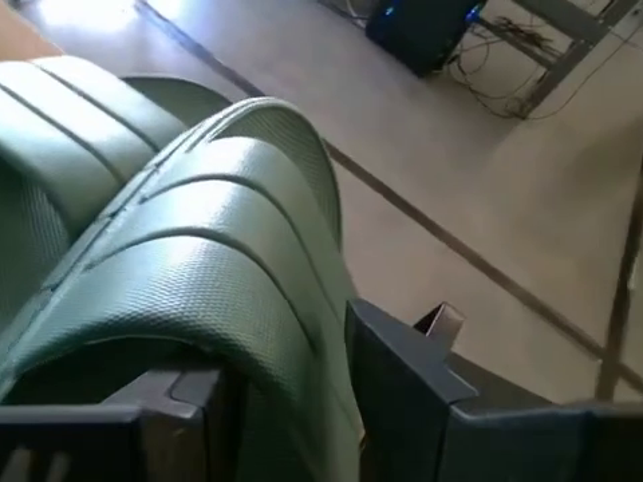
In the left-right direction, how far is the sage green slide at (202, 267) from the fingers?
0.02 m to the left.
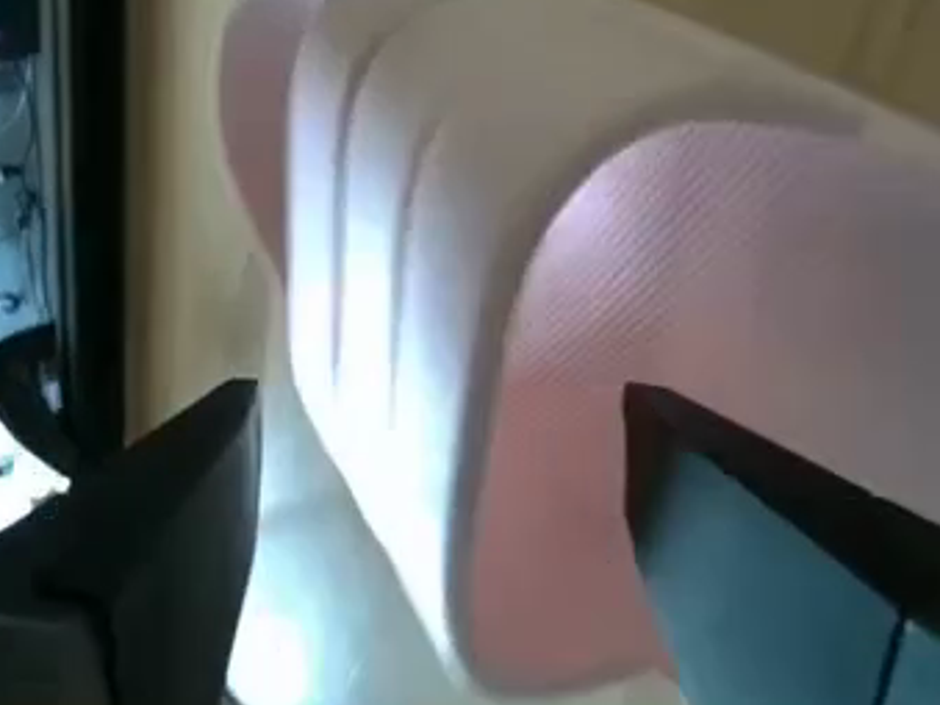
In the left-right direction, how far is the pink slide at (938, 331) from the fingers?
0.06 m to the right.
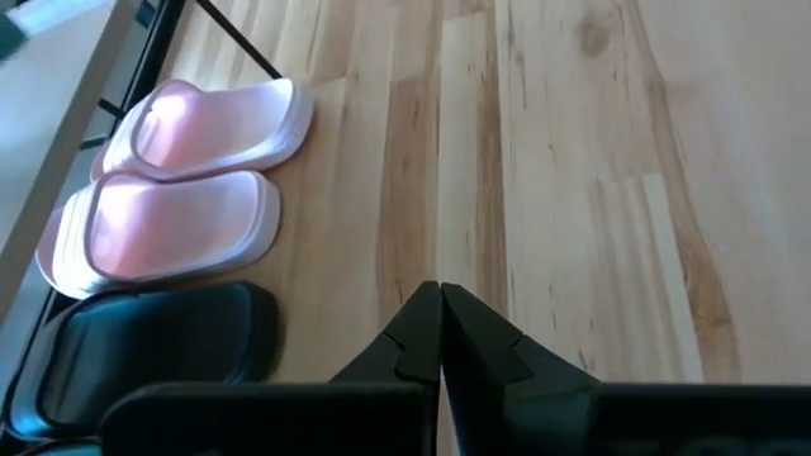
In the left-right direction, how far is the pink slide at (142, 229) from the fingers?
0.24 m to the left.
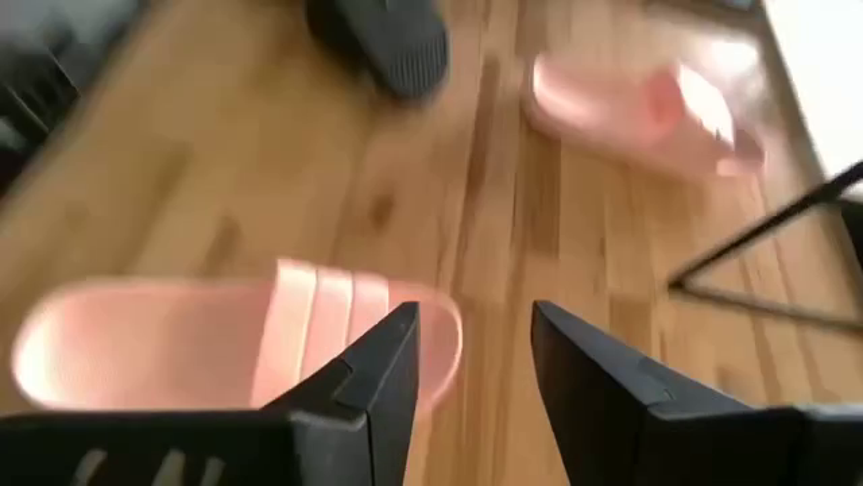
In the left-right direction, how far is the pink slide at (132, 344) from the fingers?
0.20 m to the left.
